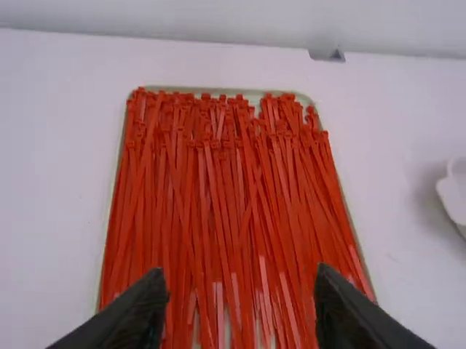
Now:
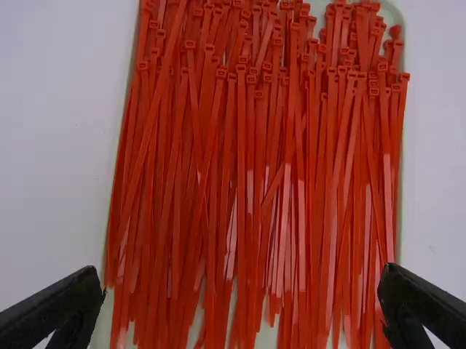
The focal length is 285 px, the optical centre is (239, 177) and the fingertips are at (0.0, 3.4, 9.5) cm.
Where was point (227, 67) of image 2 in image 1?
[195, 140]
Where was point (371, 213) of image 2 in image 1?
[327, 222]
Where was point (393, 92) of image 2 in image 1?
[320, 143]
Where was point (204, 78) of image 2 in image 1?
[178, 148]
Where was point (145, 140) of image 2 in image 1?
[134, 195]
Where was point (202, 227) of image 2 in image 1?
[189, 261]
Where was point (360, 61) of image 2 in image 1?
[291, 128]
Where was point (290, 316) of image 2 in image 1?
[285, 336]
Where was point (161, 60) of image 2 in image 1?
[144, 140]
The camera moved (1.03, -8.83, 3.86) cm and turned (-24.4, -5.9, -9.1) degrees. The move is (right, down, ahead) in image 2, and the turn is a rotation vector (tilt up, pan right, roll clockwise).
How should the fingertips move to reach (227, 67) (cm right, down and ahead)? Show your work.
Match in image 1: (195, 140)
Lens distortion: small
With the camera's turn undone = (195, 140) rotated by (24.4, 5.9, 9.1) degrees = (238, -4)
Shift in y = -4 - 67 = -71 px
Pixels from centre = -4 - 177 = -181 px
Depth = (focal length * move down - pixels from centre * move ahead) / shift = (285 * (-8.83) - (-181) * 3.86) / (-71) = (-2516.55 - (-698.66)) / (-71) = -1817.89 / (-71) = 25.6 cm
Right of the camera = (x - centre x) * depth / focal length = (227 - 239) * 25.6 / 285 = -1.1 cm
Down from the camera = (y - centre y) * depth / focal length = (67 - 177) * 25.6 / 285 = -9.9 cm
Offset = (right, down, depth) - fingertips = (-1.1, -9.9, 25.6) - (0.0, 3.4, 9.5) = (-1.1, -13.3, 16.1) cm
Between the fingers? no
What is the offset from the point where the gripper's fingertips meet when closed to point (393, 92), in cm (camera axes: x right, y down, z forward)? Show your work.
Match in image 1: (320, 143)
Lens distortion: small
With the camera's turn undone = (320, 143) rotated by (24.4, 5.9, 9.1) degrees = (385, 20)
Shift in y = 20 - 92 = -72 px
Pixels from centre = 20 - 177 = -157 px
Depth = (focal length * move down - pixels from centre * move ahead) / shift = (285 * (-8.83) - (-157) * 3.86) / (-72) = (-2516.55 - (-606.02)) / (-72) = -1910.53 / (-72) = 26.5 cm
Right of the camera: about 14.5 cm
Down from the camera: about -8.0 cm
Offset = (right, down, depth) - fingertips = (14.5, -8.0, 26.5) - (0.0, 3.4, 9.5) = (14.5, -11.4, 17.0) cm
Between the fingers? no
